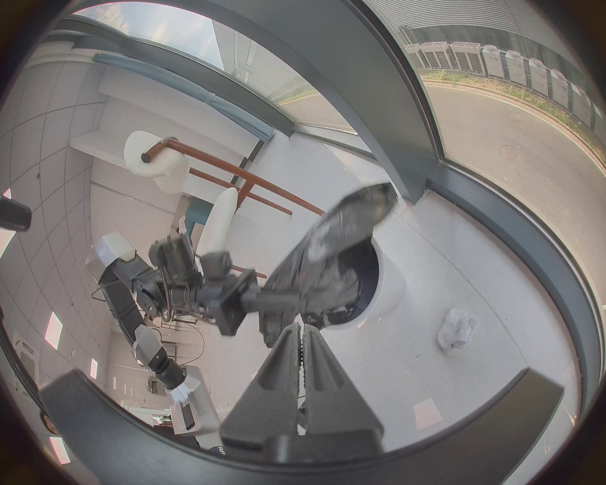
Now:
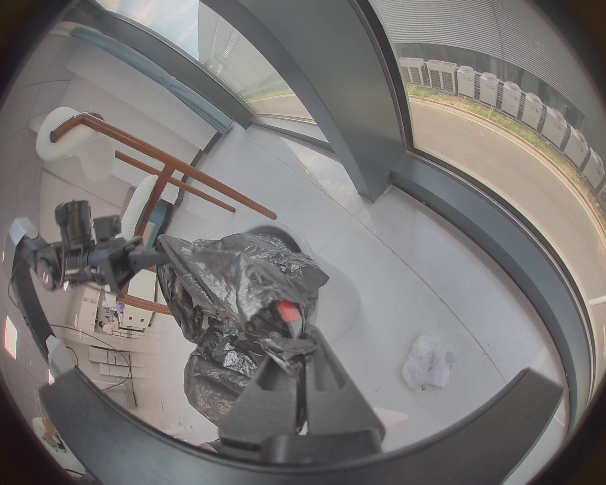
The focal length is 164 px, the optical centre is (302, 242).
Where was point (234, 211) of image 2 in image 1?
[291, 214]
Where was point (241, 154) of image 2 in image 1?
[289, 161]
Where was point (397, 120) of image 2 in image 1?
[429, 139]
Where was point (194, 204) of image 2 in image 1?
[249, 208]
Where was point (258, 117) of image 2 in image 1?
[300, 125]
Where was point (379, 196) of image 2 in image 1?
[419, 199]
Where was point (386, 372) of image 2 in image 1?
[425, 339]
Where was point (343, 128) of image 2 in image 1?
[390, 155]
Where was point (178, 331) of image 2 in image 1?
hidden
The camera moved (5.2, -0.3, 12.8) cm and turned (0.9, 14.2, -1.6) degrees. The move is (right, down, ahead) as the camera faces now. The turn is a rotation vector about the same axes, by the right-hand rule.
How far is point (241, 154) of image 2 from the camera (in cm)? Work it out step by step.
Same point in image 1: (289, 161)
Lens distortion: too large to triangulate
Estimated depth ≈ 109.2 cm
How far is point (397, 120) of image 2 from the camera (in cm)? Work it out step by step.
Same point in image 1: (429, 139)
Lens distortion: too large to triangulate
Estimated depth ≈ 25.1 cm
